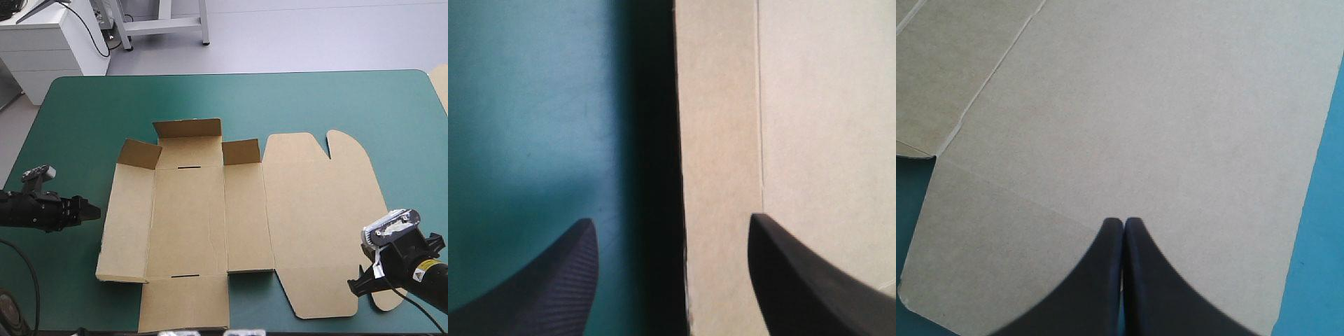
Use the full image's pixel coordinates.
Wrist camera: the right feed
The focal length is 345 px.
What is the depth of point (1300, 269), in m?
0.267
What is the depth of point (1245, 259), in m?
0.265
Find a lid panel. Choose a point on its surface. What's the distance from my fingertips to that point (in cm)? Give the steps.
Where the fingertips would meet: at (1122, 242), depth ~ 12.2 cm
Lid panel: at (1141, 105), depth ~ 30.1 cm
Forward = object depth - fingertip depth = 30.1 - 12.2 = 17.9 cm
Right of the fingertips ~ 1.8 cm
Down from the fingertips ~ -7.3 cm
Total distance = sqrt(forward**2 + right**2 + down**2) = sqrt(17.9**2 + 1.8**2 + (-7.3)**2) = 19.4 cm
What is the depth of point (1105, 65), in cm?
31.1
